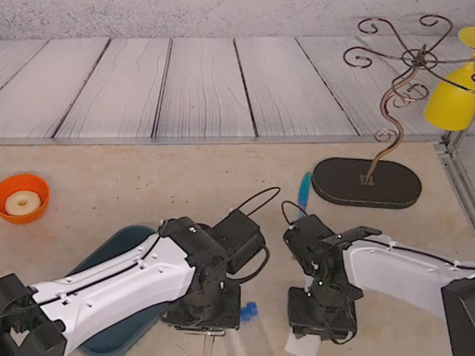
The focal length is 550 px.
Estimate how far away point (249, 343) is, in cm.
92.4
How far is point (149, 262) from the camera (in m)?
0.585
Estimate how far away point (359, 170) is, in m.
1.151
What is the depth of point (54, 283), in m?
0.526
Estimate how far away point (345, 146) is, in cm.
123.7
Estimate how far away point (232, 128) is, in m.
1.256
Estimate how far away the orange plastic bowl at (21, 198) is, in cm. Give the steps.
True size ≈ 10.8 cm
Edges: (1, 217), (41, 178)
Size in pixels = √((41 - 1)² + (217 - 178)²) = 56 px
Distance = focal length × true size / size in pixels = 550 × 10.8 / 56 = 106.1 cm
